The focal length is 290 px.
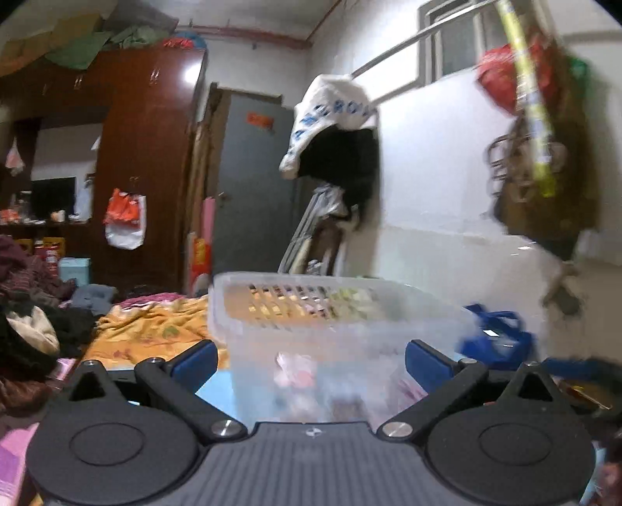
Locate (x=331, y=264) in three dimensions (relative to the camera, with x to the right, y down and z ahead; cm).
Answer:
(12.8, -7.8, 178.7)

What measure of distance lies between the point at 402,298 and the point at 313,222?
162.5 centimetres

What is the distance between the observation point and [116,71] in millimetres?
1574

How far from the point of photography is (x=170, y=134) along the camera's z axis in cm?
194.7

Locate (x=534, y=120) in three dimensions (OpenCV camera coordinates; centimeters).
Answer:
(44.4, -31.2, 38.3)

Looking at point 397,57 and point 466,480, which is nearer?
point 466,480

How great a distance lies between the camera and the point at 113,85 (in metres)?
1.614

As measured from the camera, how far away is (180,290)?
237.2 centimetres

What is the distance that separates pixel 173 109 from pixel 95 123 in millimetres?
970

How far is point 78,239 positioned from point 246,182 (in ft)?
5.405

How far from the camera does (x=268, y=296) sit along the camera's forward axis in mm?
373

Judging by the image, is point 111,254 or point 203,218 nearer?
point 111,254

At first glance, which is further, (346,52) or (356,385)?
(346,52)

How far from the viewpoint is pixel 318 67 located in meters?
2.266

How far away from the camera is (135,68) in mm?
1634

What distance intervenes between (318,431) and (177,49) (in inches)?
111.94

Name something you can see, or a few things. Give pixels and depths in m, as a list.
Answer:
- blurred basket (331, 308): 0.397 m

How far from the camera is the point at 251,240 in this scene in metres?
2.725
